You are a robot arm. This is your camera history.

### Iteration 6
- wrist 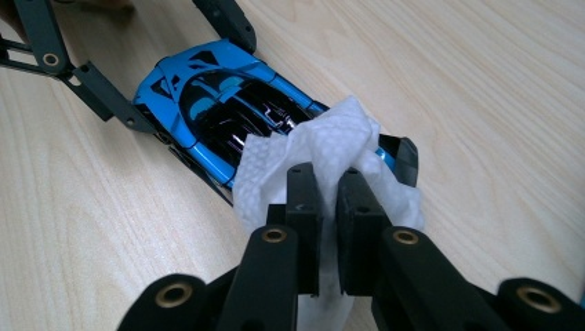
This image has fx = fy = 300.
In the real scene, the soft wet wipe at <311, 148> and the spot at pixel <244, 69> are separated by 0.08 m, point to point.
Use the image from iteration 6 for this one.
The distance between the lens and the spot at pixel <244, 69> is 0.16 m.
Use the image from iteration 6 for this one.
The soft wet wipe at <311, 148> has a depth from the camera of 0.09 m.

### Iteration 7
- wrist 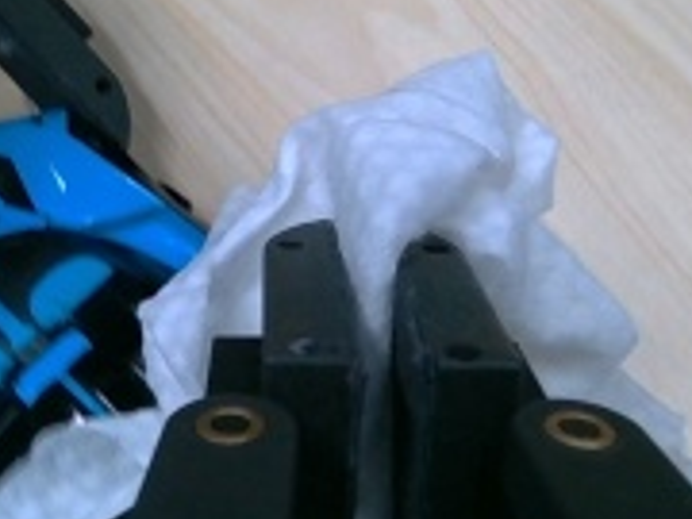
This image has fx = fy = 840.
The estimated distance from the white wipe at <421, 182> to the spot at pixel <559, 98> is 0.08 m.
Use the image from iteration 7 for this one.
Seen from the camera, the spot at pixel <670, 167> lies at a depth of 0.16 m.
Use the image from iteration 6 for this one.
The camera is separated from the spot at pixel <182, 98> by 0.15 m.
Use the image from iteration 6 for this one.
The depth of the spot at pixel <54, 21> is 0.12 m.
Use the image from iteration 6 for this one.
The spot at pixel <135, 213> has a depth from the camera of 0.15 m.
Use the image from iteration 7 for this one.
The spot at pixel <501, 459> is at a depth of 0.07 m.
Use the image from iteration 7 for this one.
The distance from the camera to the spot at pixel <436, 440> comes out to 0.07 m.
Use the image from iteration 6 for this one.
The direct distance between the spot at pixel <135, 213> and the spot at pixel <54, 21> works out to 0.09 m.
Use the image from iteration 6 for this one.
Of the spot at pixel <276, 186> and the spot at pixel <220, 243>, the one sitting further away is the spot at pixel <220, 243>.
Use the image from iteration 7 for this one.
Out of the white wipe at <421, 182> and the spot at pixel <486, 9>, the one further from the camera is the spot at pixel <486, 9>.
